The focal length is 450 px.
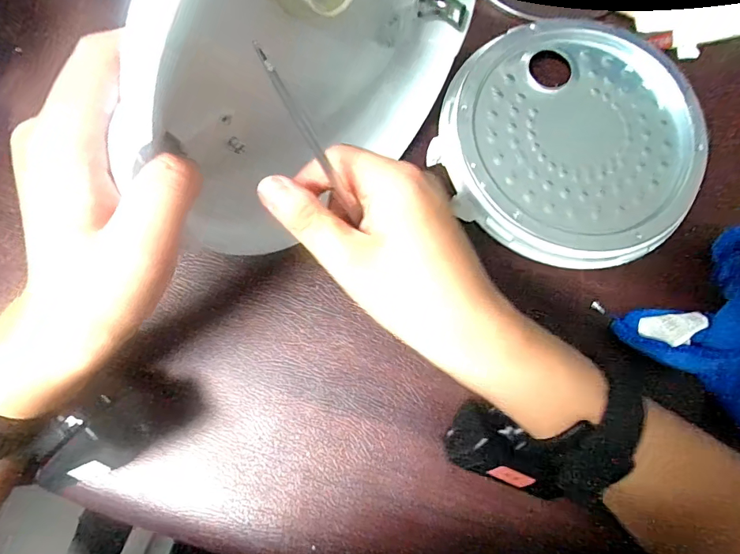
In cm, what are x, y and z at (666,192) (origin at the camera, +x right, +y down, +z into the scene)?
(21.7, -6.2, 32.2)

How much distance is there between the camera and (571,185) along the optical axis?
0.325 metres

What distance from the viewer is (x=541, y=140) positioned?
33.3 centimetres

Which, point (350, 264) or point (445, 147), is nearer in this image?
point (350, 264)

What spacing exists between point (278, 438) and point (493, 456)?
138 mm

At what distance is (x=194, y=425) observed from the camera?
0.963 feet

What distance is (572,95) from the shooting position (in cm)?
34.1

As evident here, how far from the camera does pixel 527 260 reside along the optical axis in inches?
12.70

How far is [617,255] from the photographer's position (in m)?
0.315

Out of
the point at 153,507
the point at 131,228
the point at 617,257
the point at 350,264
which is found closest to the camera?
the point at 131,228

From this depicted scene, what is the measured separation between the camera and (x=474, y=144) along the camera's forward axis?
0.329m

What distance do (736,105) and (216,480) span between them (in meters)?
0.553

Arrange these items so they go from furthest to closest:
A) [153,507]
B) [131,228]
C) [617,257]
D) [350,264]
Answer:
[617,257] > [153,507] > [350,264] > [131,228]

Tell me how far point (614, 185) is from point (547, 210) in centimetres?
5.6

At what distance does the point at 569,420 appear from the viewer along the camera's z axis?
0.197m

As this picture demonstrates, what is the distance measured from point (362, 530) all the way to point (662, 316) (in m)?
0.244

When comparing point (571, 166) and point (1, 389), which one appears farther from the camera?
point (571, 166)

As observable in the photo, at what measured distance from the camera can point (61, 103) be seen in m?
0.162

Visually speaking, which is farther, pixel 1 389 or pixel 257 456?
pixel 257 456

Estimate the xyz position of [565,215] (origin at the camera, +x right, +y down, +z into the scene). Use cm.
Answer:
(14.1, -4.4, 31.9)

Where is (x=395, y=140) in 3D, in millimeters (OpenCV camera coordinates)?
(19, -99, 326)

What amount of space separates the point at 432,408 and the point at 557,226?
6.10 inches

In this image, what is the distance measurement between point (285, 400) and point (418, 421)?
3.51 inches
